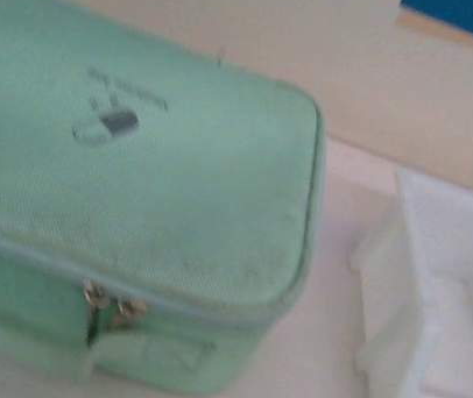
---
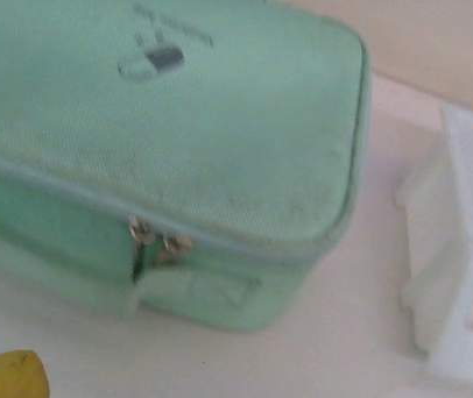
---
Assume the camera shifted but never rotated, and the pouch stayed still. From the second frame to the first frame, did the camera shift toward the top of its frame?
yes
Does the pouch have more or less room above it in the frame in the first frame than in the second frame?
more
